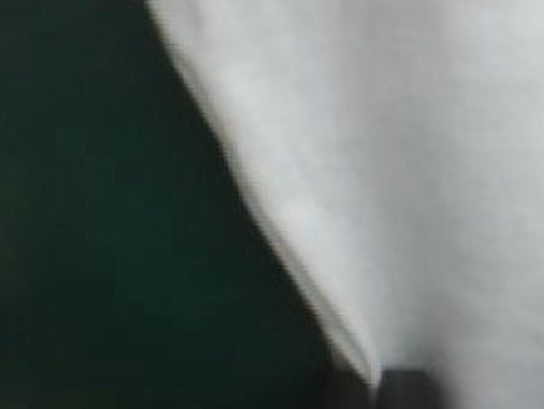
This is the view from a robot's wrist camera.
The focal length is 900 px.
[INFO] real distance point (x=382, y=80) to point (x=199, y=166) (cm): 2.6
[INFO] distance between point (x=421, y=353) and point (x=355, y=388) (cm): 1.0
[INFO] distance from point (x=304, y=389) to point (x=375, y=15) (cm): 5.0
[INFO] point (x=239, y=113) depth value (cm): 10.9
[INFO] depth to point (x=421, y=353) (cm): 11.3
